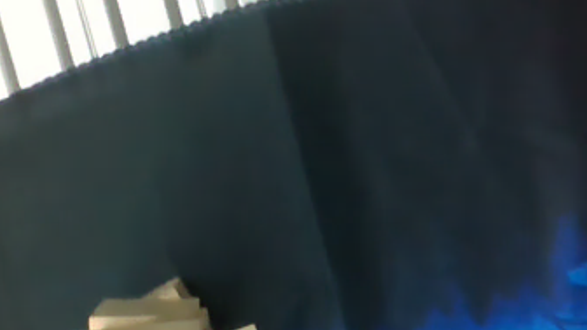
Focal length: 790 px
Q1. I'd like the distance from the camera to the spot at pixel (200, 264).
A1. It's roughly 53.5 cm from the lens.

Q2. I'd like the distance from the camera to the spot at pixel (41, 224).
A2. It's roughly 52.6 cm from the lens.

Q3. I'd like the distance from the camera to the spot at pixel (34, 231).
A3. It's roughly 52.6 cm from the lens.

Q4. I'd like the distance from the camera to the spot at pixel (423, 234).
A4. It's roughly 55.0 cm from the lens.

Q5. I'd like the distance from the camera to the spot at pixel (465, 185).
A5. It's roughly 55.4 cm from the lens.

